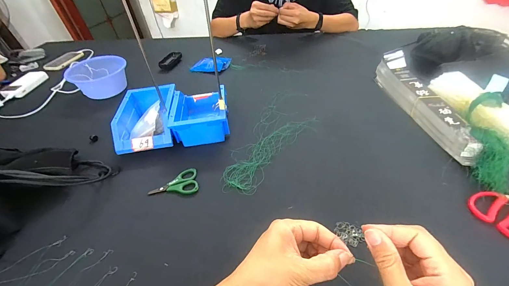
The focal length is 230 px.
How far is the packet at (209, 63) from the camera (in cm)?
83.3
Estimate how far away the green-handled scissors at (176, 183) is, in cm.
47.0
